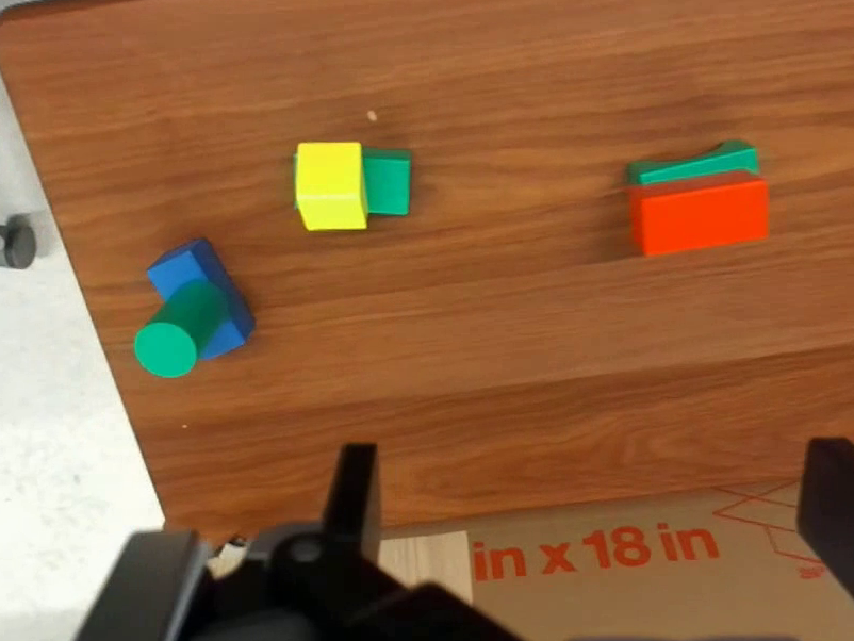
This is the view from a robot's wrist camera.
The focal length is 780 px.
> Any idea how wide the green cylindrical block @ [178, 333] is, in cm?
2.8 centimeters
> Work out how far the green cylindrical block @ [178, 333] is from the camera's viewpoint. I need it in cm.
36.6 centimeters
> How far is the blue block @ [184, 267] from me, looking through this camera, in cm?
41.6 centimeters
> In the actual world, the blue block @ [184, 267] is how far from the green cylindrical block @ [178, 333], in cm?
6.5 centimeters
